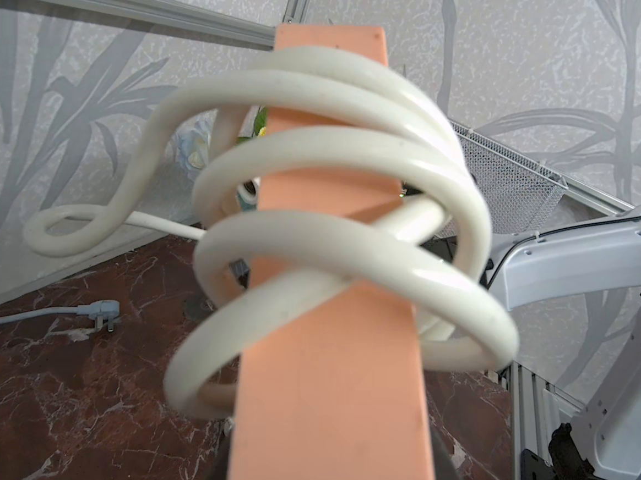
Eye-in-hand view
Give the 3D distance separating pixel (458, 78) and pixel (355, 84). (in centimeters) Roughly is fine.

~72 centimeters

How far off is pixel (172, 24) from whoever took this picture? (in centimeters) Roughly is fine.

Depth: 52 centimeters.

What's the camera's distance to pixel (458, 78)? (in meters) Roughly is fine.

Roughly 0.69 meters.

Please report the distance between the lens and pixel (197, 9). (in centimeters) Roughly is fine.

Looks like 55 centimeters.

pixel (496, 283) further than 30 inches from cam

nope

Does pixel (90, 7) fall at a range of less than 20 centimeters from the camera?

nope

